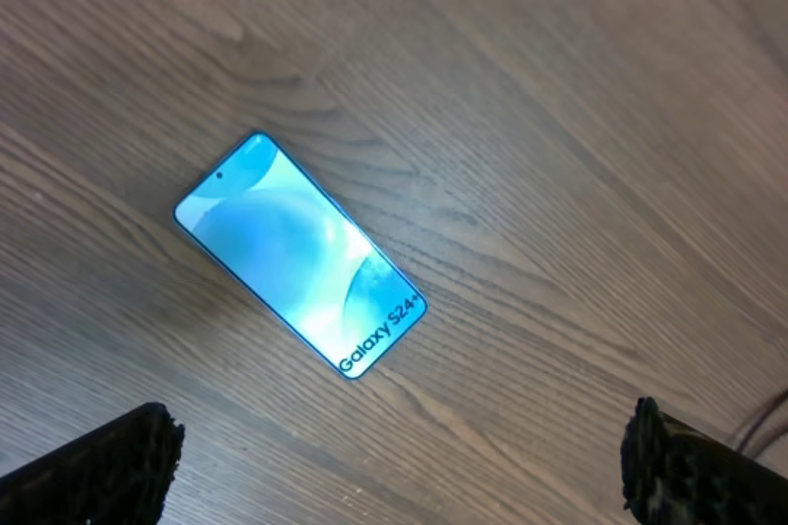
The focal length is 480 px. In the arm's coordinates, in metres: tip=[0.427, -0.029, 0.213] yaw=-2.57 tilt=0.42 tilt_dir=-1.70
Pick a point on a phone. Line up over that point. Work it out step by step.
Phone: pixel (299, 273)
Going straight down, the gripper lands at: (312, 270)
Error right in the picture ≈ -0.008 m
Error up in the picture ≈ -0.001 m
Picture right, in the arm's axes = (cos(yaw), sin(yaw)) = (cos(-2.57), sin(-2.57)) = (-0.841, -0.541)
Picture up, in the arm's axes = (-sin(yaw), cos(yaw)) = (0.541, -0.841)
Move = error right × picture right + error up × picture up = -0.008 × (-0.841, -0.541) + (-0.001) × (0.541, -0.841) = (0.006, 0.005) m
Target = tip + move = (0.427, -0.029) + (0.006, 0.005) = (0.433, -0.024) m
Distance to move = √(0.006² + 0.005²) = 0.008 m
Lined up already (within 0.02 m)? 0.008 < 0.02, so yes
